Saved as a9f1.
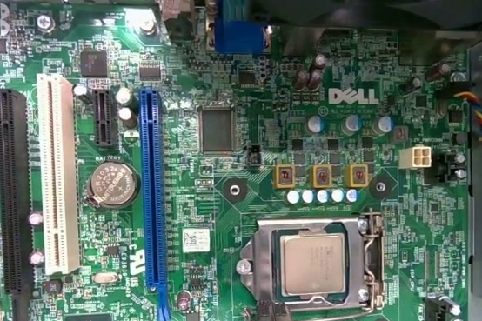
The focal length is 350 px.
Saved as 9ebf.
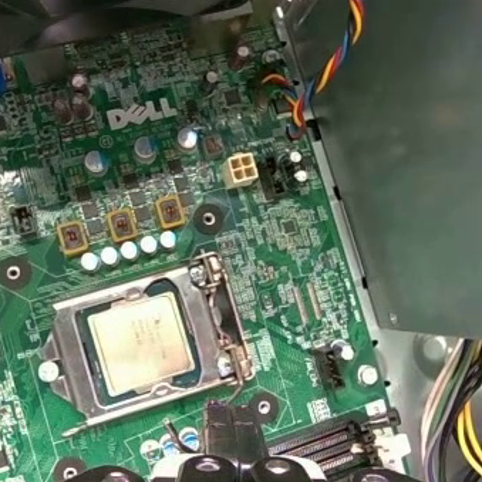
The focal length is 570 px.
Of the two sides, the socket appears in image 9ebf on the left.
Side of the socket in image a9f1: right.
